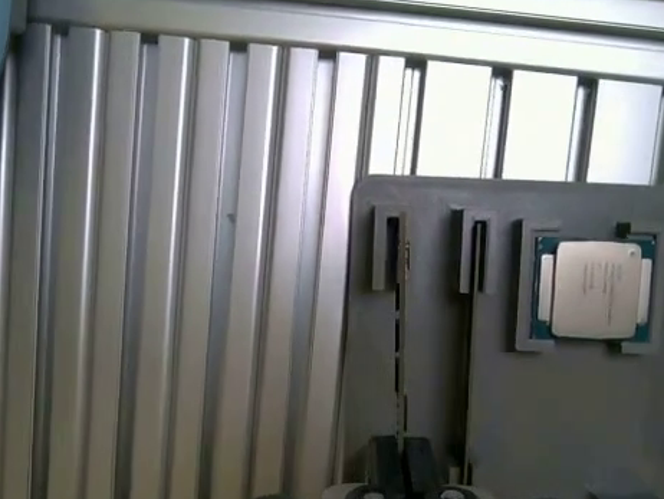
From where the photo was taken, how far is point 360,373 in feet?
0.848

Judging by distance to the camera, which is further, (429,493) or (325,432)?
(325,432)

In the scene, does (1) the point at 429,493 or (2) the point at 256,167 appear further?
(2) the point at 256,167

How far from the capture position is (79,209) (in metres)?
0.265

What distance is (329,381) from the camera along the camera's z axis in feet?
0.861

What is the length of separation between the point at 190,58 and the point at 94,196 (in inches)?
3.02

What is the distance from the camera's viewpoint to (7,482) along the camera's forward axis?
0.266 metres

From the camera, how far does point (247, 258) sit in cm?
26.3

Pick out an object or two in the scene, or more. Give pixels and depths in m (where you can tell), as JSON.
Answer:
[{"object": "ram", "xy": [400, 348]}, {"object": "tray", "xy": [569, 429], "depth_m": 0.253}, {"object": "square silver processor", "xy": [594, 291], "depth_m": 0.239}]

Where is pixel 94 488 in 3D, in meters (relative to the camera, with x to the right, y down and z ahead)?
(-0.114, 0.114, 0.265)

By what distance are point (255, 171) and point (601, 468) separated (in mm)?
212

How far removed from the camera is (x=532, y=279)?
9.63 inches

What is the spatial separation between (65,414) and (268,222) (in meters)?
0.132

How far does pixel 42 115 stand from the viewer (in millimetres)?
264

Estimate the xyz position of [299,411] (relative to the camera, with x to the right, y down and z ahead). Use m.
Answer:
(-0.015, 0.077, 0.264)

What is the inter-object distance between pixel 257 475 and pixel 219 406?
3.8cm

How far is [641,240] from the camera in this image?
241 millimetres
